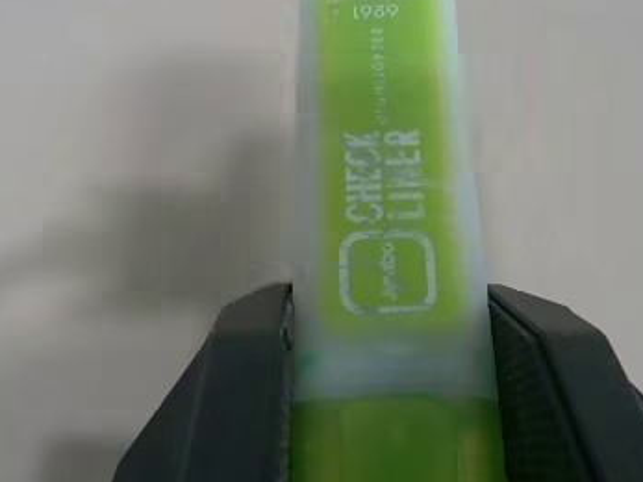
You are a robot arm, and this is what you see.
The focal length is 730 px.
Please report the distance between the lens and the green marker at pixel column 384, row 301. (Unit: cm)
Maybe 9.0 cm.
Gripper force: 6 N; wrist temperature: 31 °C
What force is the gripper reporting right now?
The gripper is reporting a force of 6 N.
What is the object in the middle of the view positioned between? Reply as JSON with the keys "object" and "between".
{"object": "green highlighter", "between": "two black gripper fingers"}
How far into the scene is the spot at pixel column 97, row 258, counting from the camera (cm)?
Somewhere near 14.9 cm.
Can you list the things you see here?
Green highlighter, two black gripper fingers, pale surface
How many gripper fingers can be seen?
Two gripper fingers can be seen.
